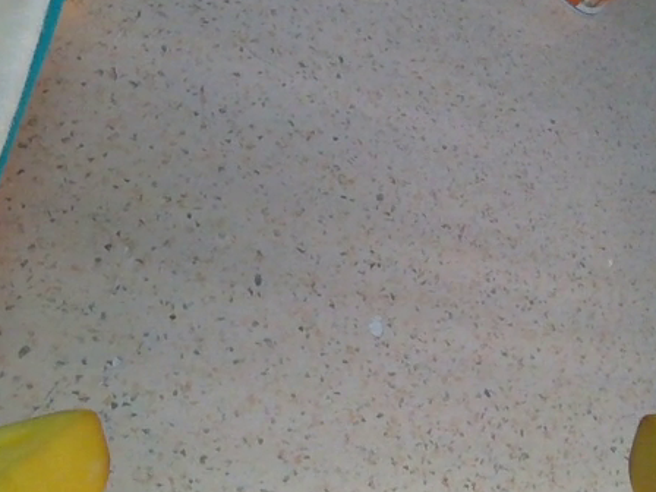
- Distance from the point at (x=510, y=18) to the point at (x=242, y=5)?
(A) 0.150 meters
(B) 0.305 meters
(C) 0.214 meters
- C
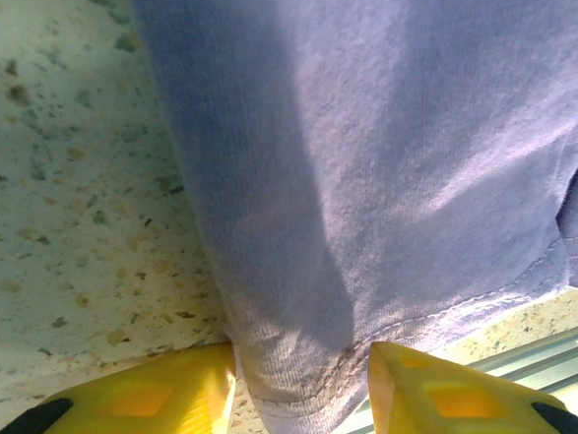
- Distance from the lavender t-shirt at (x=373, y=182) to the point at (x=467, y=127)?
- 0.019 meters
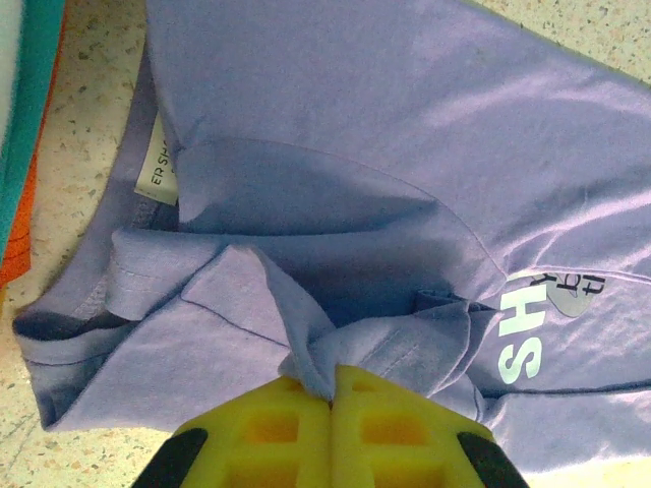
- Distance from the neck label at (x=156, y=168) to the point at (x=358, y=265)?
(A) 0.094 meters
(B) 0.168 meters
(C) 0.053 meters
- A
